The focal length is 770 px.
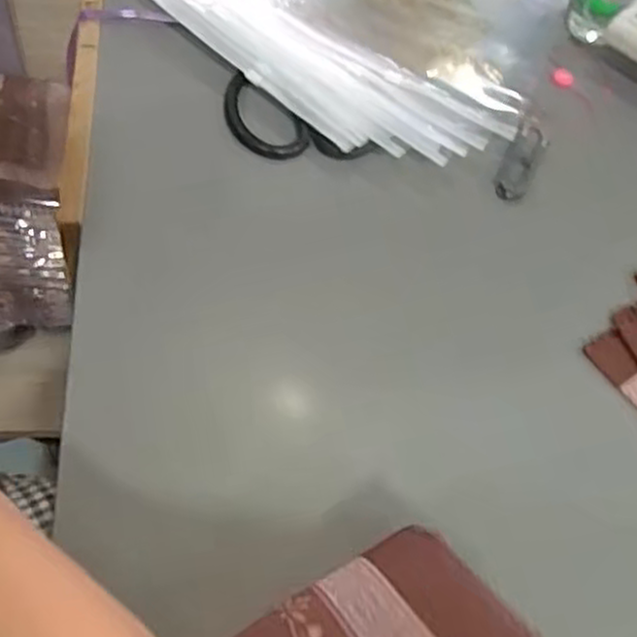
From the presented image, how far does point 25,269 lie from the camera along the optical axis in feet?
2.558

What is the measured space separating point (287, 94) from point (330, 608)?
32.5 centimetres

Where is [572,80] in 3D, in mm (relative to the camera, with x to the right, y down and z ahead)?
(198, -190, 602)

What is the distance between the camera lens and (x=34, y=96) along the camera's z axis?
0.772 metres

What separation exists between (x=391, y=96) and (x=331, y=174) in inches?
2.80

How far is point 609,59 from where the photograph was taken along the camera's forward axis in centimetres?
64.0

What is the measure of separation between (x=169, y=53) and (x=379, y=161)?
0.181 metres

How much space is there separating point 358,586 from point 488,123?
336 millimetres

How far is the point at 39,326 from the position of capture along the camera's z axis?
88.9 centimetres

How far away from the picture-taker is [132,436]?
0.455m

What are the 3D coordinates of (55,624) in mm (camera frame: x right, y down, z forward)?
(-91, 102, 275)

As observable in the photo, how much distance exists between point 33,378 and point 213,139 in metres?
0.436

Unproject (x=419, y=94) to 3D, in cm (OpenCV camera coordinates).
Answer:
(7.3, -16.6, 55.2)

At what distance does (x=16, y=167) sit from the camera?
72.8 centimetres

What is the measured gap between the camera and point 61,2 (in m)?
0.696

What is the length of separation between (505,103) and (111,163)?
29.6 cm

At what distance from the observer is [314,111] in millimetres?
523

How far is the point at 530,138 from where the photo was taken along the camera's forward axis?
56.6 centimetres
